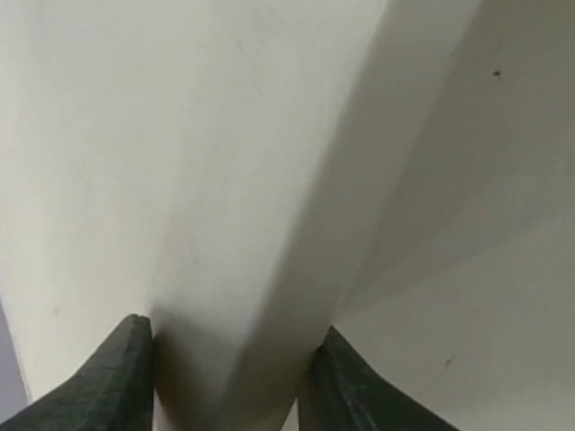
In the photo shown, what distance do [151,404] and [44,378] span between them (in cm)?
10.6

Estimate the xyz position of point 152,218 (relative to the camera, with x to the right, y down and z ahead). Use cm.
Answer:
(-2.7, 0.1, 14.9)

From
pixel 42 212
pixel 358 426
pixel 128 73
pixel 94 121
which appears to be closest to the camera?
pixel 358 426

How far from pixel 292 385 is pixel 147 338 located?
2.7cm

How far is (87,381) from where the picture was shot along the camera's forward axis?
0.104 meters

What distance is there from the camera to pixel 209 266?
0.127 meters

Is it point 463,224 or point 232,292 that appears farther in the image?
point 463,224

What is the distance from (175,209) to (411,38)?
0.200 ft

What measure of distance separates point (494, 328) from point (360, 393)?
0.084 meters

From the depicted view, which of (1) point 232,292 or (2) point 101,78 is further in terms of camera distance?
(2) point 101,78

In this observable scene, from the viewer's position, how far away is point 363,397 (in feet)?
0.326

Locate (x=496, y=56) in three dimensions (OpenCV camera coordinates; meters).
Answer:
(0.039, -0.030, 0.144)

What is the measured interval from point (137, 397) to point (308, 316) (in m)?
0.029

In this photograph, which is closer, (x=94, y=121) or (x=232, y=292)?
(x=232, y=292)

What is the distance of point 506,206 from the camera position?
0.527 feet

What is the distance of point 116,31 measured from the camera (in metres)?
0.172

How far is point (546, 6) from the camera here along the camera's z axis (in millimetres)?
143

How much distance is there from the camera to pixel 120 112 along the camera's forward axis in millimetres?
169

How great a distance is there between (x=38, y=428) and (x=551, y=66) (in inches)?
4.53

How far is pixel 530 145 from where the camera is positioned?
0.510ft

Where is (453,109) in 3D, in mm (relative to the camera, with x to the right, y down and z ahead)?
(31, -20, 146)

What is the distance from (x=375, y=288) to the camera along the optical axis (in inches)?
6.13

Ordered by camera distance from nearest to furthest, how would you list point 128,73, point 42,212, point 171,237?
point 171,237 → point 128,73 → point 42,212
